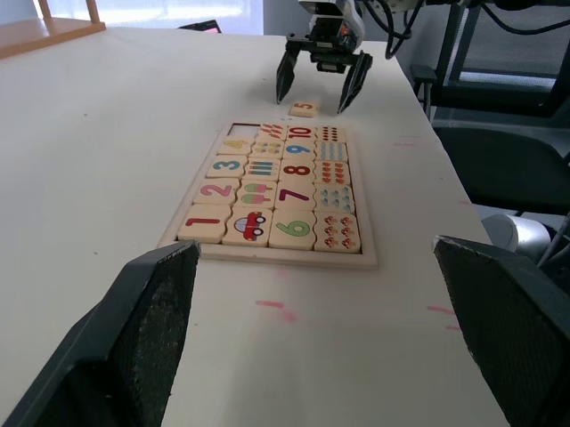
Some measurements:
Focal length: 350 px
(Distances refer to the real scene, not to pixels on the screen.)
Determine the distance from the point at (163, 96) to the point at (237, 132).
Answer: Somewhere around 5.6 inches.
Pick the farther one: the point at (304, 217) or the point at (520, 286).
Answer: I think the point at (304, 217).
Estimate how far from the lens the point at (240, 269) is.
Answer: 8.0 inches or so.
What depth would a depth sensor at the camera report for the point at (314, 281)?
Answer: About 7.8 inches.
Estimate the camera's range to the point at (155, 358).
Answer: I'd say 2.7 inches.
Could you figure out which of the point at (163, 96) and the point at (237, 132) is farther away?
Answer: The point at (163, 96) is deeper.
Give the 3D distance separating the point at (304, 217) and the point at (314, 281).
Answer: They're about 2.0 inches apart.
